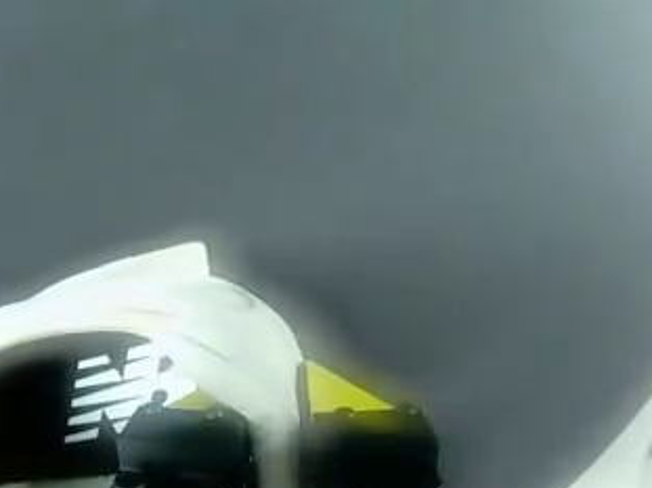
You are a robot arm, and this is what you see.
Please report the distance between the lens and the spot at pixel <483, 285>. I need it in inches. I'd estimate 9.1 in.
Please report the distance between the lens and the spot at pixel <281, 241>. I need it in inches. I'd estimate 8.0 in.
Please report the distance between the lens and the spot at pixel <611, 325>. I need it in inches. I'd estimate 10.2 in.
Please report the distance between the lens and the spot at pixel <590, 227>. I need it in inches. I'd estimate 10.4 in.
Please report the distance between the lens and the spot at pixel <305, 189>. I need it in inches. I'd estimate 8.3 in.
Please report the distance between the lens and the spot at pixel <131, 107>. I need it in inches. I'd estimate 7.6 in.
